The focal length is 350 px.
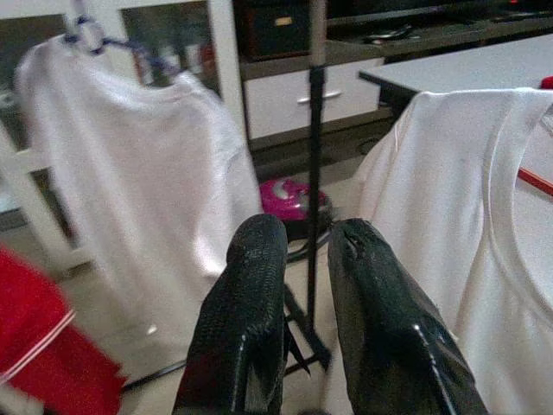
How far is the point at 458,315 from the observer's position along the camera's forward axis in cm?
29.2

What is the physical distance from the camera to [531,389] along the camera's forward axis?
0.845 feet

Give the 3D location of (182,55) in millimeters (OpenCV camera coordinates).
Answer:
(-278, -432, 1004)

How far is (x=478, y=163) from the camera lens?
278mm

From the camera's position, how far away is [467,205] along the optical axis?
28.7 cm

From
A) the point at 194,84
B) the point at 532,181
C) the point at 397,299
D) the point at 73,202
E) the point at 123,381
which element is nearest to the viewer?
the point at 397,299

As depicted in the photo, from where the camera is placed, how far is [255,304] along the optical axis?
0.211 feet

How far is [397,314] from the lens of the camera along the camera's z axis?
0.205 ft

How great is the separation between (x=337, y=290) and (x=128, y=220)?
0.522 meters

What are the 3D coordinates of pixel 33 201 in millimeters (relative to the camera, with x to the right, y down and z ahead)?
(-726, -17, 1029)

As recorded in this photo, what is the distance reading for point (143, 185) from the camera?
1.656 ft

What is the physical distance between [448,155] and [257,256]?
0.276m

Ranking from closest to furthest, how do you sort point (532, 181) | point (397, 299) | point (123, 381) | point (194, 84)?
1. point (397, 299)
2. point (532, 181)
3. point (194, 84)
4. point (123, 381)

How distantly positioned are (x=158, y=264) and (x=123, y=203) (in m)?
0.119

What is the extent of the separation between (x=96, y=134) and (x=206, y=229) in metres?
0.201

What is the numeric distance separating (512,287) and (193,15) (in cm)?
99.4

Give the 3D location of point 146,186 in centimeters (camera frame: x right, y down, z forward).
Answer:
(-19.1, -2.9, 50.4)

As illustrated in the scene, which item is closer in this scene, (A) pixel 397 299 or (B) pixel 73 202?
(A) pixel 397 299

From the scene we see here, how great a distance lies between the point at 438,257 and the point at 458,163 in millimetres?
82

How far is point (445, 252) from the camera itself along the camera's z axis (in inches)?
11.97

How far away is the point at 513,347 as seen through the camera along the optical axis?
0.868 feet

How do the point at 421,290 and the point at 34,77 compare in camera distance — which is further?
the point at 34,77

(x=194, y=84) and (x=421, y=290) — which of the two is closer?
(x=421, y=290)
